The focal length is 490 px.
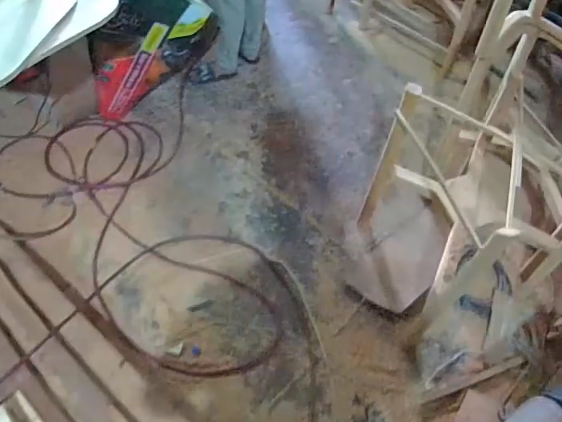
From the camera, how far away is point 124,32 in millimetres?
1628

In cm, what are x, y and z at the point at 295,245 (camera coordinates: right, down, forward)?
(5.1, 11.7, 167.5)

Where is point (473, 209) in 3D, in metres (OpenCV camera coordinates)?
(0.615, -0.022, 1.484)

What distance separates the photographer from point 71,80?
1723 millimetres

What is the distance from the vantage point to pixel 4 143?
1828 mm

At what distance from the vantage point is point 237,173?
1.819 metres

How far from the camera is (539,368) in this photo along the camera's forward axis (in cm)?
147.5

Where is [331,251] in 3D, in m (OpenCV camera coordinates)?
(0.176, 0.135, 1.685)

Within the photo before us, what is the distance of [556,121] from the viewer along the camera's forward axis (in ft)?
7.804

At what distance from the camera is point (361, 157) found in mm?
1898

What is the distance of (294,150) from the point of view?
193.3cm

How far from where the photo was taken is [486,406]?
1277 millimetres
